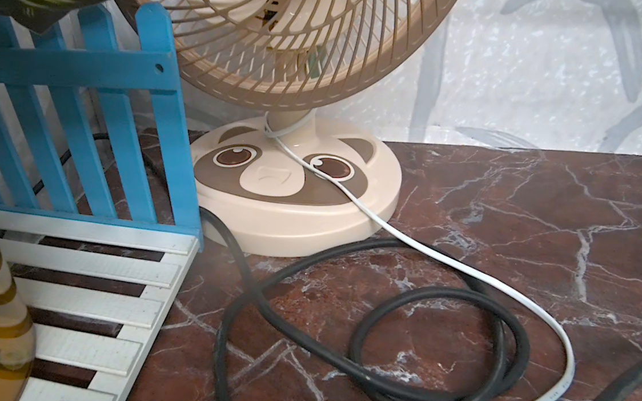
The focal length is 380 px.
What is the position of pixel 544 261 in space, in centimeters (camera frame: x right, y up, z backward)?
(16.2, -4.4, -32.1)

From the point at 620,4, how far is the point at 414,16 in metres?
0.292

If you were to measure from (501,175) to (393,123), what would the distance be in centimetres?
13.6

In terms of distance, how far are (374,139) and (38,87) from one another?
0.310 meters

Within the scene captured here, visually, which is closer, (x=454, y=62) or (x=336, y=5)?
(x=336, y=5)

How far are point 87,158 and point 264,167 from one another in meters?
0.149

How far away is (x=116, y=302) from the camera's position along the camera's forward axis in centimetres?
22.9

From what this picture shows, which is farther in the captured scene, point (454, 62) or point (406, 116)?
point (406, 116)

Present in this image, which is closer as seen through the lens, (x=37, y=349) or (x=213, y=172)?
(x=37, y=349)

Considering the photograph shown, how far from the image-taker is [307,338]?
0.681ft

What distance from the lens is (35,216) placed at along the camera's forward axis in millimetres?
283

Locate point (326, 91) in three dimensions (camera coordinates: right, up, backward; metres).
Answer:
(0.001, 0.069, -0.268)

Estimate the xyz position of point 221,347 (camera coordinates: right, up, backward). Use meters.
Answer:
(-0.061, -0.082, -0.222)

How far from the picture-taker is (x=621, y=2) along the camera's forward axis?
429mm

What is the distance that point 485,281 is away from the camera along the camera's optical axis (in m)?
0.286

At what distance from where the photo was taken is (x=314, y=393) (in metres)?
0.217

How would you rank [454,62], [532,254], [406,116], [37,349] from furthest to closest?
[406,116]
[454,62]
[532,254]
[37,349]

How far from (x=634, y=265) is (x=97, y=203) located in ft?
1.334

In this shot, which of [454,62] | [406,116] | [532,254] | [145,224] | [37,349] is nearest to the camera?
[37,349]

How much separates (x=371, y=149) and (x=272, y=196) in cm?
13.1

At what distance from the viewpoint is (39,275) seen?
0.241m

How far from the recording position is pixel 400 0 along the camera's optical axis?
0.255 meters

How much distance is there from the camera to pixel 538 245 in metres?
0.335
